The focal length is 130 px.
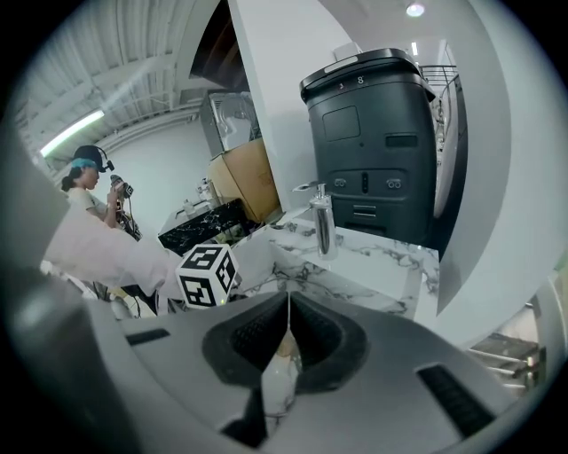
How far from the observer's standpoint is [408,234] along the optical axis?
46.0cm

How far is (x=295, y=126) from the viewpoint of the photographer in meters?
0.688

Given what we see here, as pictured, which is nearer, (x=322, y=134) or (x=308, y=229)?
(x=308, y=229)

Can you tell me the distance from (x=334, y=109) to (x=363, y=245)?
0.540 metres

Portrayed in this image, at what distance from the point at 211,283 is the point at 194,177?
3.354 metres

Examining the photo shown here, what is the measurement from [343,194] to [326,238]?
0.404 m

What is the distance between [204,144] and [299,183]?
3087mm

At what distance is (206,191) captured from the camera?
42.32 inches

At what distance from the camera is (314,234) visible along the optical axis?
1.216ft

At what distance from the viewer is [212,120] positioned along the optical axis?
3.583ft

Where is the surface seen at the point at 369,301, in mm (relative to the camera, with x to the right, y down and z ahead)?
(161, 148, 220)

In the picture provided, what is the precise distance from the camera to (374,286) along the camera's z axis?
205mm

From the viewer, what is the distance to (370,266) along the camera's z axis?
9.76 inches

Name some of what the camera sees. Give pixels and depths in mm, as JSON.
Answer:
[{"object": "black appliance", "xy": [377, 134], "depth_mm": 373}]

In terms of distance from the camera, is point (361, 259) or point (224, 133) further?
point (224, 133)

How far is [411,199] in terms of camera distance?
40.1 cm

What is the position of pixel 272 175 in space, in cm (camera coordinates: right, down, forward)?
(-10.2, -32.5, 81.4)

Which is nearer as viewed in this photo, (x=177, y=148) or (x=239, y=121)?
(x=239, y=121)
